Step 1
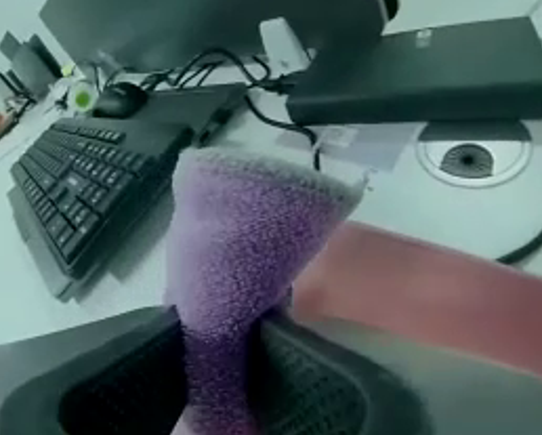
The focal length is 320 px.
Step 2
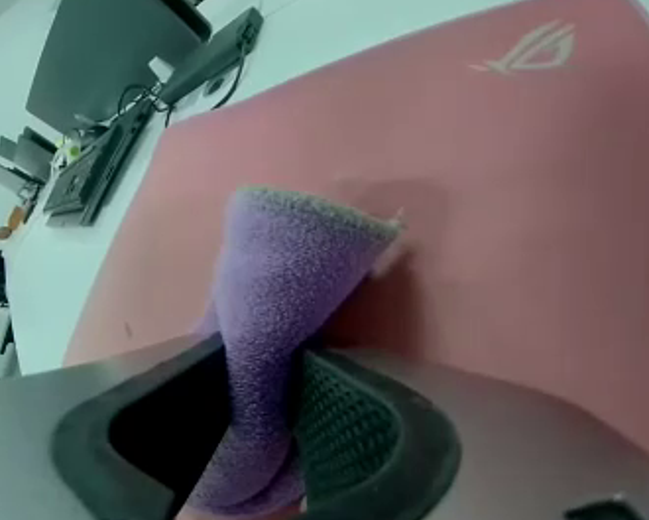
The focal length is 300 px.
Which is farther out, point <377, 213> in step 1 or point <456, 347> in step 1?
The more distant is point <377, 213> in step 1.
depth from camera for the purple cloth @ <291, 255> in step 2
About 3.6 inches.
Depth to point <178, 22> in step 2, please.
About 12.5 inches from the camera.
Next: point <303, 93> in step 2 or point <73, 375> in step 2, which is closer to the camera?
Point <73, 375> in step 2 is in front.
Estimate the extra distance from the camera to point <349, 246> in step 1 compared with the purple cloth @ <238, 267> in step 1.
Depth difference is 2.8 inches.
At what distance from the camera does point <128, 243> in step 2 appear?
It's 10.3 inches away.
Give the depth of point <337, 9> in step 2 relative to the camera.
8.9 inches.
